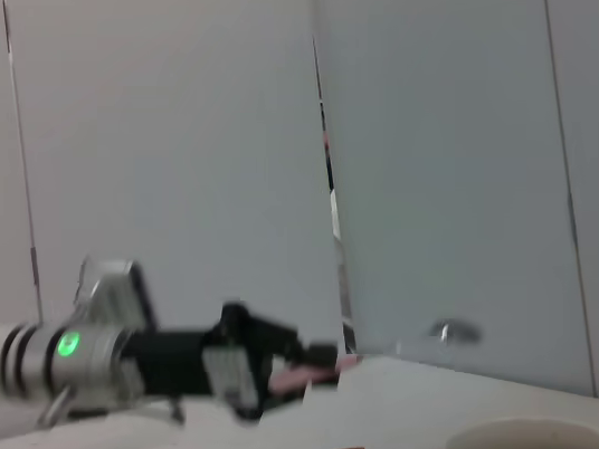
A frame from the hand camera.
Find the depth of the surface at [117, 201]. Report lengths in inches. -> 34.0 in
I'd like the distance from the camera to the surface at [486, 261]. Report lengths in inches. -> 30.0 in
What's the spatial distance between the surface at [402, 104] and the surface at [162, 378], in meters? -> 0.522 m
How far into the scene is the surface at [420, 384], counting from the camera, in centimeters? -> 78.4 cm
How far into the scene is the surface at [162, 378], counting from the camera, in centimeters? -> 46.9 cm
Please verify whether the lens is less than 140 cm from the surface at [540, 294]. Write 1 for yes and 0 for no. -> 1
